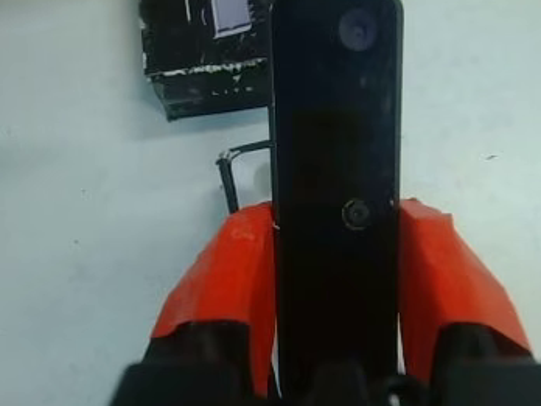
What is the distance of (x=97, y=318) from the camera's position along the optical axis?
0.161 meters

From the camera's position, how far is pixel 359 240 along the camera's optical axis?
109mm

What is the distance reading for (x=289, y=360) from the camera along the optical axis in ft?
0.375

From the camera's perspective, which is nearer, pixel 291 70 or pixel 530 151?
pixel 291 70

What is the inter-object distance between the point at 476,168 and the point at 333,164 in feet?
0.285

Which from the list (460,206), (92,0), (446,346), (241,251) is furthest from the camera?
(92,0)

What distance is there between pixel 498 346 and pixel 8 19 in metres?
0.220

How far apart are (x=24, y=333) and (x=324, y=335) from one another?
0.350 feet

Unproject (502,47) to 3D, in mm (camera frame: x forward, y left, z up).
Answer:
(186, -95, 63)

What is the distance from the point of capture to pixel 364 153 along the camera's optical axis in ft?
0.351

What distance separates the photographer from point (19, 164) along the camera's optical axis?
185mm

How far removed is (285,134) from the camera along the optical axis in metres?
0.109

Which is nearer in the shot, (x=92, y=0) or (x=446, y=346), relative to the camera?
(x=446, y=346)

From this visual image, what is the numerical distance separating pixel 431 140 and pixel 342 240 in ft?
0.278

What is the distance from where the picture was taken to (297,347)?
0.114m

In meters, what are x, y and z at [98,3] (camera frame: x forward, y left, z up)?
(0.209, 0.068, 0.080)

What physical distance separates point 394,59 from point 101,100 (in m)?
0.126

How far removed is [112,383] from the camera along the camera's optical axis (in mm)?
153

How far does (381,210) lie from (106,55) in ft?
0.463

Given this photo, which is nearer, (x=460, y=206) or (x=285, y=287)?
(x=285, y=287)

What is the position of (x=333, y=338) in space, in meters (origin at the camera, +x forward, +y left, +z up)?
(0.112, -0.016, -0.034)

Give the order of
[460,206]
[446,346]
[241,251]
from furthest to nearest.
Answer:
[460,206], [241,251], [446,346]

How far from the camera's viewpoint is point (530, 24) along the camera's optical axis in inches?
7.44
